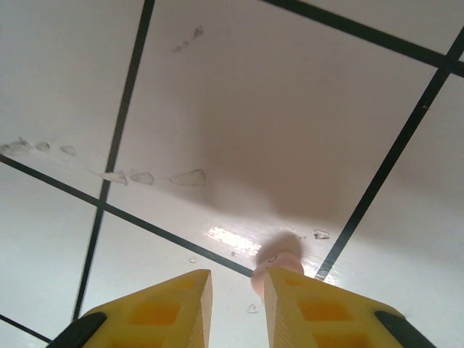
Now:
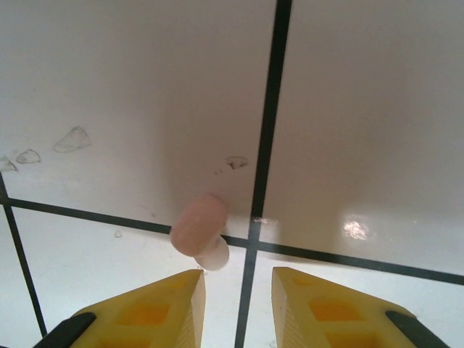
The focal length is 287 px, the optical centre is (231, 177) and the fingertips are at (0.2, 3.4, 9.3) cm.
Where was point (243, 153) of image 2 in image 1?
[329, 229]
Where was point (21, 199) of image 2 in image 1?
[117, 208]
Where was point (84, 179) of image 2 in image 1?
[185, 209]
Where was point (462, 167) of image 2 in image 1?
out of view
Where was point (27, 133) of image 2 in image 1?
[152, 160]
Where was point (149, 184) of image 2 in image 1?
[241, 230]
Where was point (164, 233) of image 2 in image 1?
[236, 271]
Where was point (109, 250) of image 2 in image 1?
[176, 270]
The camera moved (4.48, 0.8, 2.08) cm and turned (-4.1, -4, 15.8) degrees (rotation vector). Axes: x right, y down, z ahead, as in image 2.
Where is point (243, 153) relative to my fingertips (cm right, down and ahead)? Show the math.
Same point in image 1: (329, 229)
Lens distortion: small
With the camera's turn undone = (329, 229) rotated by (4.1, 4, -15.8) degrees = (359, 178)
Parallax in x = 359 - 243 = 116 px
Pixels from centre = 359 - 231 = 128 px
Depth = (focal length * move right - pixels from centre * move ahead) / parallax = (287 * 4.48 - 128 * 2.08) / 116 = (1285.76 - 266.24) / 116 = 1019.52 / 116 = 8.8 cm
Right of the camera = (x - centre x) * depth / focal length = (243 - 231) * 8.8 / 287 = 0.4 cm
Down from the camera = (y - centre y) * depth / focal length = (153 - 177) * 8.8 / 287 = -0.7 cm
Offset = (right, down, depth) - fingertips = (0.4, -0.7, 8.8) - (0.2, 3.4, 9.3) = (0.2, -4.1, -0.5) cm
Is that point where the fingertips would close? no
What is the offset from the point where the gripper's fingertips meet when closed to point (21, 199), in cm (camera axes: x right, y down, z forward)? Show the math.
Same point in image 1: (117, 208)
Lens distortion: small
With the camera's turn undone = (117, 208) rotated by (4.1, 4, -15.8) degrees = (150, 213)
Parallax in x = 150 - 21 = 129 px
Pixels from centre = 150 - 231 = -81 px
Depth = (focal length * move right - pixels from centre * move ahead) / parallax = (287 * 4.48 - (-81) * 2.08) / 129 = (1285.76 - (-168.48)) / 129 = 1454.24 / 129 = 11.3 cm
Right of the camera = (x - centre x) * depth / focal length = (21 - 231) * 11.3 / 287 = -8.3 cm
Down from the camera = (y - centre y) * depth / focal length = (199 - 177) * 11.3 / 287 = 0.9 cm
Offset = (right, down, depth) - fingertips = (-8.3, 0.9, 11.3) - (0.2, 3.4, 9.3) = (-8.5, -2.5, 2.0) cm
Is that point where the fingertips would close? no
